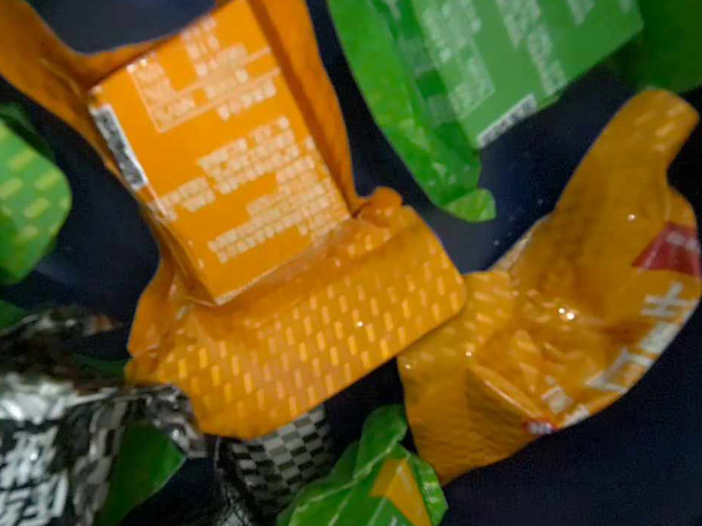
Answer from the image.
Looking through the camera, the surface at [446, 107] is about ten centimetres away.
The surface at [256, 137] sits nine centimetres from the camera.
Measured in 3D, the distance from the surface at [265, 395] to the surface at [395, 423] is three centimetres.
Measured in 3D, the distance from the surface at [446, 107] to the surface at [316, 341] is five centimetres.
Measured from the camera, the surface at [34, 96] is eight centimetres away.
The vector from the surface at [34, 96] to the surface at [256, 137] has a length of four centimetres.
